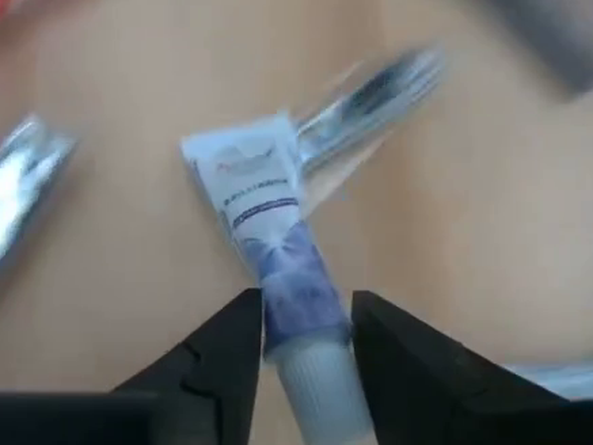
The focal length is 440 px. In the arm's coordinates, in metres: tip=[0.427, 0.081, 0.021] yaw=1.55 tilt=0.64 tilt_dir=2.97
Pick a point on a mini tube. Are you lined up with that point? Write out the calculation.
Mini tube: at (284, 261)
Going straight down, the gripper lands at: (317, 303)
Error right in the picture ≈ -0.008 m
Error up in the picture ≈ 0.010 m
Picture right, in the arm's axes = (cos(yaw), sin(yaw)) = (cos(1.55), sin(1.55)) = (0.021, 1.000)
Picture up, in the arm's axes = (-sin(yaw), cos(yaw)) = (-1.000, 0.021)
Move = error right × picture right + error up × picture up = -0.008 × (0.021, 1.000) + 0.010 × (-1.000, 0.021) = (-0.010, -0.008) m
Target = tip + move = (0.427, 0.081) + (-0.010, -0.008) = (0.417, 0.073) m
Distance to move = √((-0.010)² + (-0.008)²) = 0.013 m
Lined up (within 0.02 m)? 0.013 < 0.02, so yes
